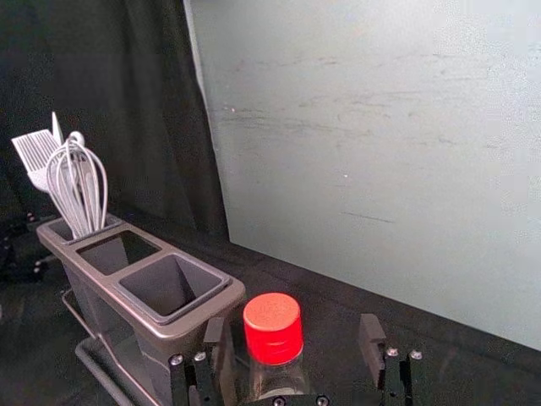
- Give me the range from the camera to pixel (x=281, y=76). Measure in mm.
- 744 millimetres
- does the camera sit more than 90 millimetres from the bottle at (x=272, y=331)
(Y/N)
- Y
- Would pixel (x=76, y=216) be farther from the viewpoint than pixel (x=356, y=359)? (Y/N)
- N
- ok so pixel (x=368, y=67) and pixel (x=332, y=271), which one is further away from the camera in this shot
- pixel (x=332, y=271)
